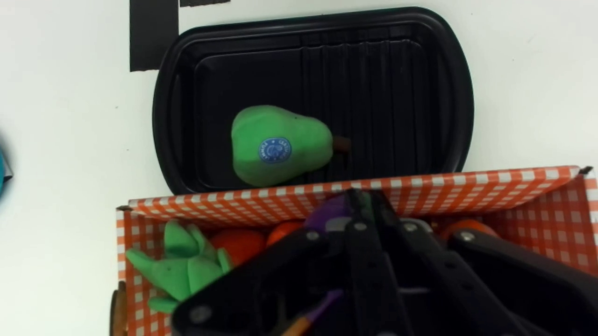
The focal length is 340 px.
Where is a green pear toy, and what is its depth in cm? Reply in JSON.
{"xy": [280, 142], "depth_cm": 24.1}
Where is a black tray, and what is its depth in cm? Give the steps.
Position in the image: (381, 117)
Opposite edges: (152, 112), (472, 86)
Size in pixels = √((472 − 152)² + (112 − 86)²) = 321 px
Actual size ≈ 25.6 cm
Distance = focal length × actual size ÷ size in pixels = 340 × 25.6 ÷ 321 = 27.1 cm
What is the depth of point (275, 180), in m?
0.257
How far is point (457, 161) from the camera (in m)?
0.259
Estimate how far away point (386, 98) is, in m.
0.291
